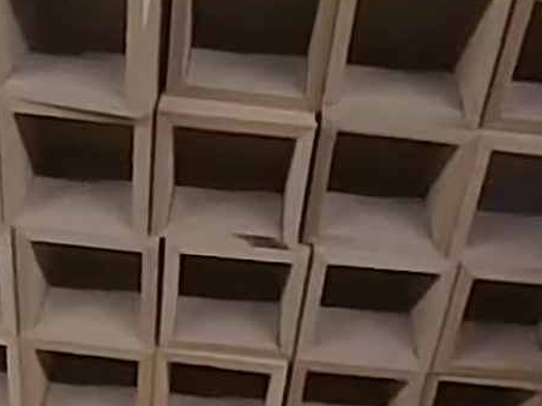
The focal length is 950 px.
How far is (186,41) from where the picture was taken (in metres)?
0.36

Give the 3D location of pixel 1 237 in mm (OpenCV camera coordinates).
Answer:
(-113, 15, 390)

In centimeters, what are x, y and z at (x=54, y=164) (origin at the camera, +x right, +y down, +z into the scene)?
(-9.3, -1.7, 40.2)

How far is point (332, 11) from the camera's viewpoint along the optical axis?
0.35m

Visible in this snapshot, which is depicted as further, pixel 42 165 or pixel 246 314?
pixel 246 314

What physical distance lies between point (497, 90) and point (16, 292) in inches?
8.58

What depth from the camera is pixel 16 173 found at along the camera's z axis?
378 millimetres

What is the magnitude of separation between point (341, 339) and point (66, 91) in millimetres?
180

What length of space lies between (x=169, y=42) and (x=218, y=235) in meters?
0.08

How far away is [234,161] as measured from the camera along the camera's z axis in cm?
43.2

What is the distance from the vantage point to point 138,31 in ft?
1.09

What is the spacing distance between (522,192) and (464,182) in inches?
2.97

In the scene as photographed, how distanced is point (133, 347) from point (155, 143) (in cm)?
10.6

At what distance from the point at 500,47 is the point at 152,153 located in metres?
0.14

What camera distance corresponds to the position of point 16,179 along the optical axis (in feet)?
1.25

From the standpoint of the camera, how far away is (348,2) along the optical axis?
1.142 ft

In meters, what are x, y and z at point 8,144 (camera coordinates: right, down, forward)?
(-0.104, -0.023, 0.369)

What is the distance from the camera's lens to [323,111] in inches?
14.58

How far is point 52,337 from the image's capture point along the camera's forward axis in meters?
0.43
